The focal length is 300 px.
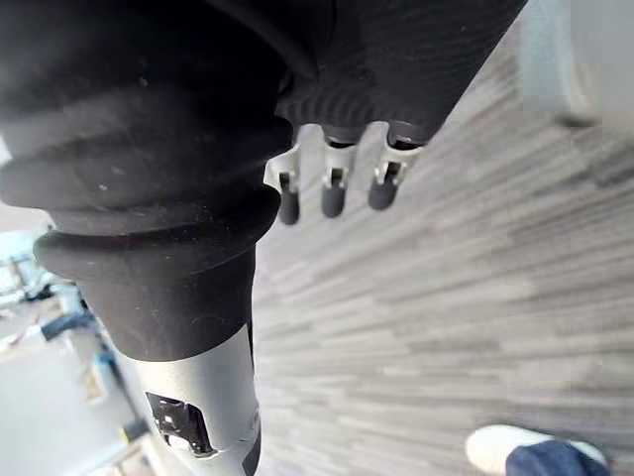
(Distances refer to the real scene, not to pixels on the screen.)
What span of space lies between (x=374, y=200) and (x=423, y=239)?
492mm

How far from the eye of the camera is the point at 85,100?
0.137 ft

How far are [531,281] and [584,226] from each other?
4.64 inches

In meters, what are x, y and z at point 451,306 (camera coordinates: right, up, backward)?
(0.302, -0.120, -0.638)

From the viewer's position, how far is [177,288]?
5.9 centimetres

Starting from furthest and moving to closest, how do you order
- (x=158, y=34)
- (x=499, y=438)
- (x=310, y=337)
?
(x=310, y=337) > (x=499, y=438) > (x=158, y=34)

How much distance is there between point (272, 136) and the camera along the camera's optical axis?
6.1 cm

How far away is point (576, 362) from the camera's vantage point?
510 millimetres

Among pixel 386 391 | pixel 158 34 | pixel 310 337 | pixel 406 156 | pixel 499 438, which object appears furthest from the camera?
pixel 310 337

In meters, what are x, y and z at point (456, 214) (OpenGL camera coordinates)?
(0.280, 0.068, -0.572)

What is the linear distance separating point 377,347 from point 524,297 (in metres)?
0.395

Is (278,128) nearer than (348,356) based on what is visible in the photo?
Yes

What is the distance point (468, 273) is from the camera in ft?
1.941

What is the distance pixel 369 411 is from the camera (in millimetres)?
938

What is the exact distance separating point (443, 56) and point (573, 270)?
1.857 feet

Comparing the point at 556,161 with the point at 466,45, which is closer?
the point at 466,45

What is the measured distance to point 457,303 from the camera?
0.626 metres

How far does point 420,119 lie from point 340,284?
77.0cm

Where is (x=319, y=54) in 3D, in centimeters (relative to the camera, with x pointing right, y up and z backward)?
(0.2, 4.0, -6.2)

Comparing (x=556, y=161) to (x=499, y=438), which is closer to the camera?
(x=556, y=161)

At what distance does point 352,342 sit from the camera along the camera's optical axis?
0.892m

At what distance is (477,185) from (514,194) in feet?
0.191

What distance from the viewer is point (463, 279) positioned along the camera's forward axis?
60.2 centimetres
